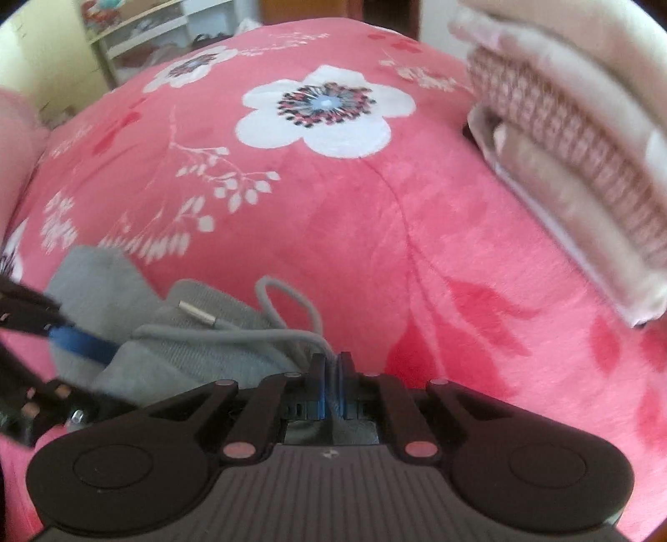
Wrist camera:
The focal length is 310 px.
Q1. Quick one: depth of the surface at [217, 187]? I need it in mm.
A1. around 277 millimetres

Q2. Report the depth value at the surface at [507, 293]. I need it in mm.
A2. around 207 millimetres

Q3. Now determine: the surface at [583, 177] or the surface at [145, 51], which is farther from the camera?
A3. the surface at [145, 51]

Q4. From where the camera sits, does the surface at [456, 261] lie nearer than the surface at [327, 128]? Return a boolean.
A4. true

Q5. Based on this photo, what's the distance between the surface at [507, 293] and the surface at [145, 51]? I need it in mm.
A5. around 1911 millimetres

